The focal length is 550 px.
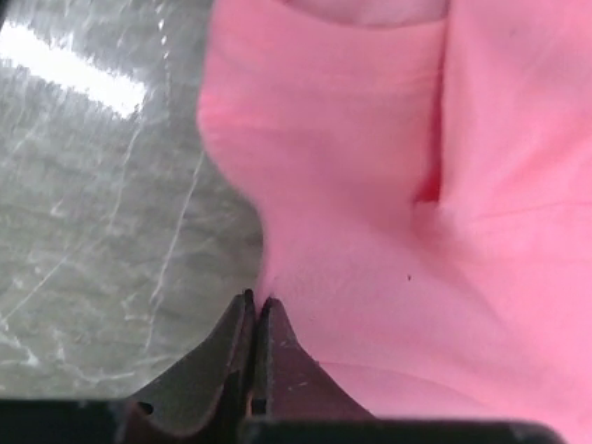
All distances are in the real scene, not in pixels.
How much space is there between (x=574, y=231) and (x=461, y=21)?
0.09 meters

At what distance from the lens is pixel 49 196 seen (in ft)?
0.61

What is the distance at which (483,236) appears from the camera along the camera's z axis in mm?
193

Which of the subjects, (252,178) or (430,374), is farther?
(430,374)

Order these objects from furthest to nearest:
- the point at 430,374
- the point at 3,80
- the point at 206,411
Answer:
the point at 430,374
the point at 3,80
the point at 206,411

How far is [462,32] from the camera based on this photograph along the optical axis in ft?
0.56

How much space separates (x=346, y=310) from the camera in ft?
0.66

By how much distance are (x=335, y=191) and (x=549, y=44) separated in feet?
0.27

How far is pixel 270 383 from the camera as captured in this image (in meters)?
0.09

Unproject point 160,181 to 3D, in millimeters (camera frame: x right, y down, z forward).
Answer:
(-47, -14, 187)

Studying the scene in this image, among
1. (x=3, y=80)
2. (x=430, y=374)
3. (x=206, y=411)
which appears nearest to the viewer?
(x=206, y=411)

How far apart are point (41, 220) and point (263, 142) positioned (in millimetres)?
83

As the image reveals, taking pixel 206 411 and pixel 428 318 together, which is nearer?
pixel 206 411

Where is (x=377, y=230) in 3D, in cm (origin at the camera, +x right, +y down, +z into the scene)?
(2.8, 0.3, 19.1)

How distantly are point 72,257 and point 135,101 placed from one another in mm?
63

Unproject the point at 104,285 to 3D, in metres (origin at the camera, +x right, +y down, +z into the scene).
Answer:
(-0.072, 0.024, 0.203)

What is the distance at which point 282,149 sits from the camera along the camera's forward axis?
182 mm

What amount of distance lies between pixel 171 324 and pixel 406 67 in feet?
0.42

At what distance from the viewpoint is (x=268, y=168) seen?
18.4 cm

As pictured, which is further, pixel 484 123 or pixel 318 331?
pixel 318 331

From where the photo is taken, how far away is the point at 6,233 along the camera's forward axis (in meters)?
0.19

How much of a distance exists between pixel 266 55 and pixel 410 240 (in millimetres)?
79

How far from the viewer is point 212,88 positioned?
0.17m
